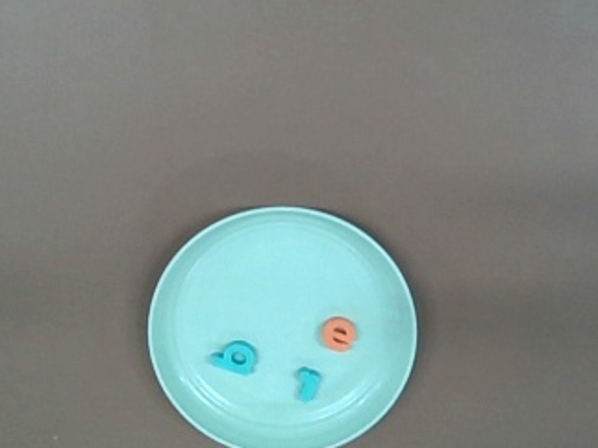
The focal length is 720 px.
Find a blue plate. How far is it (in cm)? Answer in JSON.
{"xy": [243, 302], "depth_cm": 54.3}
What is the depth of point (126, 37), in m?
0.50
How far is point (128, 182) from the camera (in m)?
0.53
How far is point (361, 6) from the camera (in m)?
0.50
